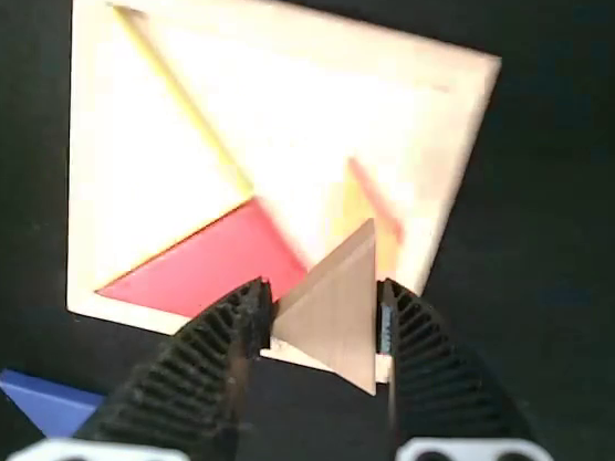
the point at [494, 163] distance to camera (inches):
6.4
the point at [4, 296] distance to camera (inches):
7.7
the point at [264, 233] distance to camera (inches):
6.9
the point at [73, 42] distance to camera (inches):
6.1
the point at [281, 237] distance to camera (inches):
6.9
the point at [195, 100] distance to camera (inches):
6.4
